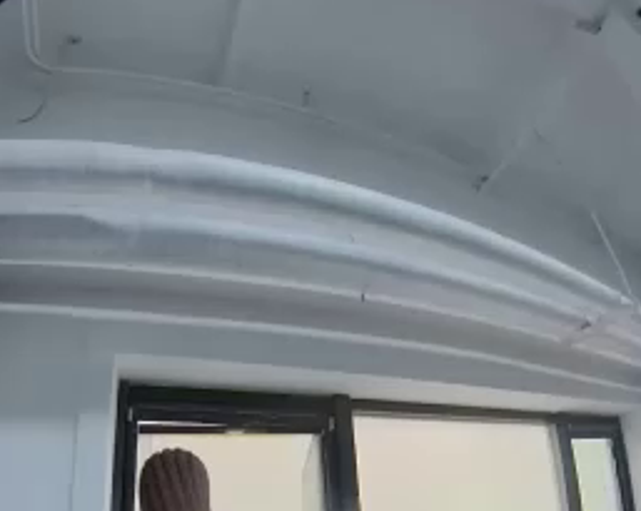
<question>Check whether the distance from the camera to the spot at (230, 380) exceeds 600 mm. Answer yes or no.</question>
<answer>yes</answer>
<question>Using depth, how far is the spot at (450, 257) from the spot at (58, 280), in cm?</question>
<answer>128.2</answer>
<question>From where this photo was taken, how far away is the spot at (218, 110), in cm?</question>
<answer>191.3</answer>
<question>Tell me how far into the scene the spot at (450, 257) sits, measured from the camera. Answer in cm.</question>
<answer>130.2</answer>
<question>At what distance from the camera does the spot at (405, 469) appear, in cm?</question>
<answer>157.3</answer>
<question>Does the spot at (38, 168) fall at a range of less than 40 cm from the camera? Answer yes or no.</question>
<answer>no</answer>
